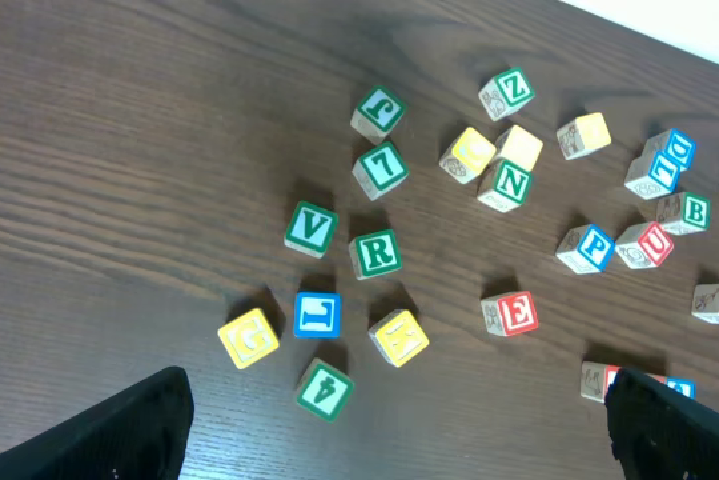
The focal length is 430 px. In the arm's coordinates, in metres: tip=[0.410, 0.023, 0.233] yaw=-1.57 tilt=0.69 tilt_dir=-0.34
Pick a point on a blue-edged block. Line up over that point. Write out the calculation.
Blue-edged block: at (317, 306)
Going straight down, the gripper lands at: (308, 342)
Error right in the picture ≈ 0.003 m
Error up in the picture ≈ 0.026 m
Picture right, in the arm's axes = (cos(yaw), sin(yaw)) = (cos(-1.57), sin(-1.57)) = (0.001, -1.000)
Picture up, in the arm's axes = (-sin(yaw), cos(yaw)) = (1.000, 0.001)
Move = error right × picture right + error up × picture up = 0.003 × (0.001, -1.000) + 0.026 × (1.000, 0.001) = (0.026, -0.003) m
Goal = tip + move = (0.410, 0.023) + (0.026, -0.003) = (0.436, 0.020) m
Distance to move = √(0.026² + (-0.003)²) = 0.026 m
Lined up to begin with (within 0.02 m)? 0.026 ≥ 0.02, so no
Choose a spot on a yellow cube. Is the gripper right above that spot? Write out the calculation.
Yellow cube: at (465, 160)
Going straight down, the gripper lands at: (308, 342)
Error right in the picture ≈ 0.112 m
Error up in the picture ≈ 0.142 m
Picture right, in the arm's axes = (cos(yaw), sin(yaw)) = (cos(-1.57), sin(-1.57)) = (0.001, -1.000)
Picture up, in the arm's axes = (-sin(yaw), cos(yaw)) = (1.000, 0.001)
Move = error right × picture right + error up × picture up = 0.112 × (0.001, -1.000) + 0.142 × (1.000, 0.001) = (0.142, -0.112) m
Goal = tip + move = (0.410, 0.023) + (0.142, -0.112) = (0.552, -0.089) m
Distance to move = √(0.142² + (-0.112)²) = 0.181 m
Lined up (within 0.02 m)? 0.181 ≥ 0.02, so no
